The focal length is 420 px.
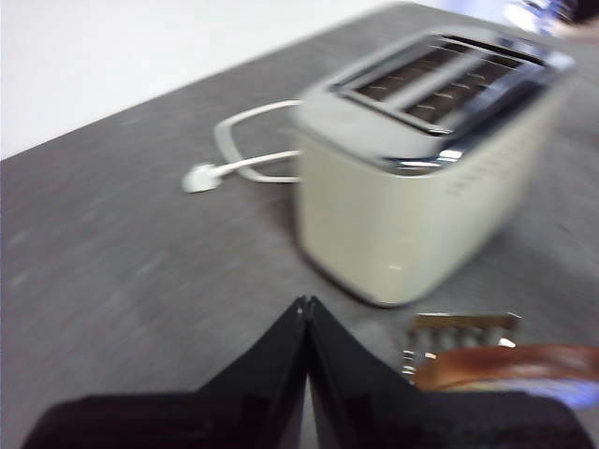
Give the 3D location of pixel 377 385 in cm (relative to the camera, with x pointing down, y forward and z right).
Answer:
(3.0, 8.0, 1.3)

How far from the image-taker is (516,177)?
1.351 ft

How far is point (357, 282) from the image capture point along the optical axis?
1.290ft

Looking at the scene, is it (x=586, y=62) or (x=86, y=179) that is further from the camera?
(x=586, y=62)

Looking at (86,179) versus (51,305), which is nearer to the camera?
(51,305)

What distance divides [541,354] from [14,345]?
44.4 cm

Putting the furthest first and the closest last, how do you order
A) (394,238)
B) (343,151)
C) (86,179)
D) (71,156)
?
1. (71,156)
2. (86,179)
3. (394,238)
4. (343,151)

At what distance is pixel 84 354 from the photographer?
39.5 cm

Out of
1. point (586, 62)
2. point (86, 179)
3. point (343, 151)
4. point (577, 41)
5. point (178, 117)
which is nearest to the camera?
point (343, 151)

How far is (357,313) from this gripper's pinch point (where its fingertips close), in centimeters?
29.7

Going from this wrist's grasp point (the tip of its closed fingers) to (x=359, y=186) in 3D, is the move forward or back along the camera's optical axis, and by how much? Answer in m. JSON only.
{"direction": "forward", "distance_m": 0.189}

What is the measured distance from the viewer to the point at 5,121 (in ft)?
2.035

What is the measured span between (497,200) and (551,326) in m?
0.125

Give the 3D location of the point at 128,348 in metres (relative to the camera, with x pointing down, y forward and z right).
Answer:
(0.115, 0.397, -0.165)

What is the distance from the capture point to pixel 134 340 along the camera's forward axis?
40.2 centimetres

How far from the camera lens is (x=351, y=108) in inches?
13.06

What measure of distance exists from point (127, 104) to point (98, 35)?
0.390ft

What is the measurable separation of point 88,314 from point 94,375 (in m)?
0.071

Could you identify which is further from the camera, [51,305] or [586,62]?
[586,62]

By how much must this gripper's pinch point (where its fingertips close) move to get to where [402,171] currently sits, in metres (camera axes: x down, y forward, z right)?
(-0.065, 0.161, 0.063)

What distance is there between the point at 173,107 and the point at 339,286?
46.7 cm

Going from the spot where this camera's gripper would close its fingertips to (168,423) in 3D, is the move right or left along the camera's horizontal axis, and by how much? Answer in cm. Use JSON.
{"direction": "left", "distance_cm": 1.8}

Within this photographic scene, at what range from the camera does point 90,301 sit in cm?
43.8

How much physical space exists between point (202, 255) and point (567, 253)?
39.2 cm

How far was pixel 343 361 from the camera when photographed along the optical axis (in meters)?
0.090

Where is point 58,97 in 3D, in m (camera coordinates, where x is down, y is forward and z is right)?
(-0.196, 0.657, -0.382)

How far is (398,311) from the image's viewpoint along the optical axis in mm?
409
